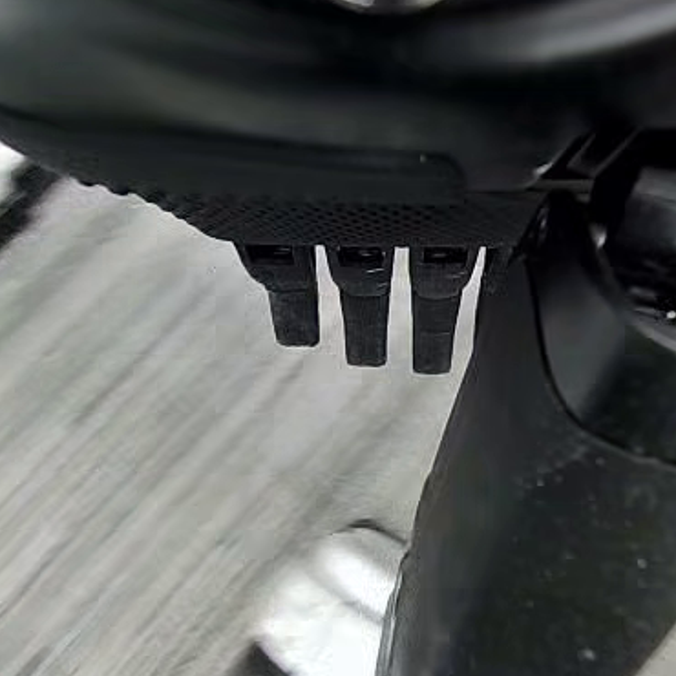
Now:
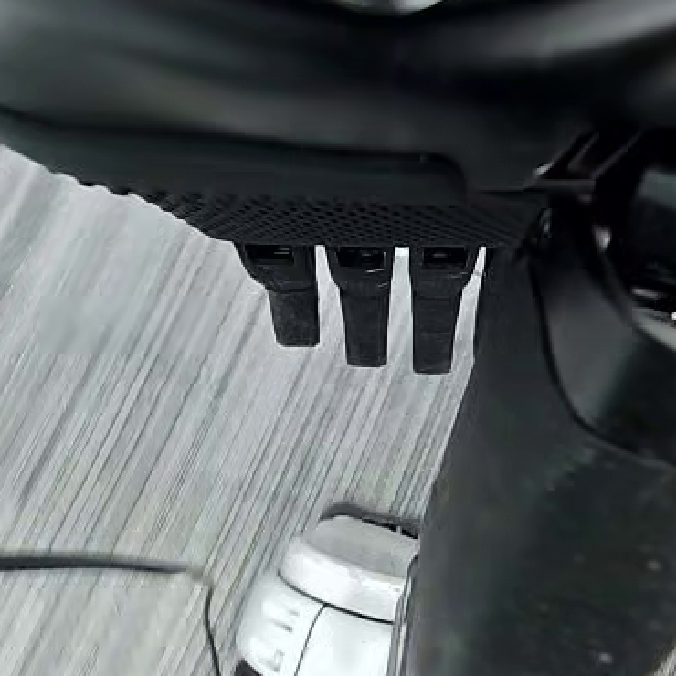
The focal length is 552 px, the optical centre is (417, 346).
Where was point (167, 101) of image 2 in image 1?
on the gripper
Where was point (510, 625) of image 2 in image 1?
on the gripper
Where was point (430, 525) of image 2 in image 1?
on the gripper
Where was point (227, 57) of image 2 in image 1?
on the gripper
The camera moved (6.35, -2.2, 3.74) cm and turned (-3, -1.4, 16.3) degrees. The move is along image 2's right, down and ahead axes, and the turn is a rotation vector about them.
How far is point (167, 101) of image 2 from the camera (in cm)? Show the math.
In image 1: it moves with the camera, so can't triangulate
Depth ≈ 5.5 cm
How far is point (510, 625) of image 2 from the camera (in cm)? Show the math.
In image 1: it moves with the camera, so can't triangulate
Depth ≈ 9.8 cm
